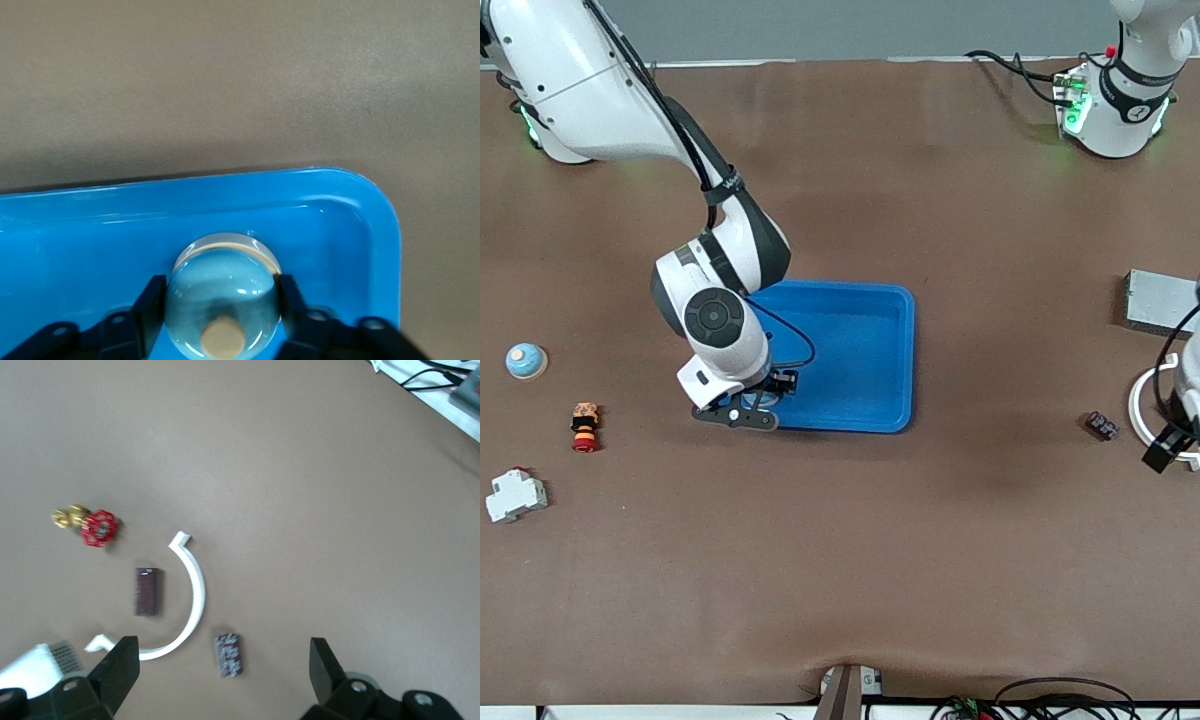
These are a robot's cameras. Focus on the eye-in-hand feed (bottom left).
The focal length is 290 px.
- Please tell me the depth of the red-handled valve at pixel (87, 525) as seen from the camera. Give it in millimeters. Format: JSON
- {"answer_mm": 357}
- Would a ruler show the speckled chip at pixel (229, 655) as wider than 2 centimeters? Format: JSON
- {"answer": true}
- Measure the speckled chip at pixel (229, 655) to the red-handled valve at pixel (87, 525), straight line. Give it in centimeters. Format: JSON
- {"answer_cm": 23.7}
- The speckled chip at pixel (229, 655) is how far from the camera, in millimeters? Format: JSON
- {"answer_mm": 353}
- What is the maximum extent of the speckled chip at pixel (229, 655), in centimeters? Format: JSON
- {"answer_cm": 5.1}
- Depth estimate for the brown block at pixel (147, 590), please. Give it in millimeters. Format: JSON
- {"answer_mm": 371}
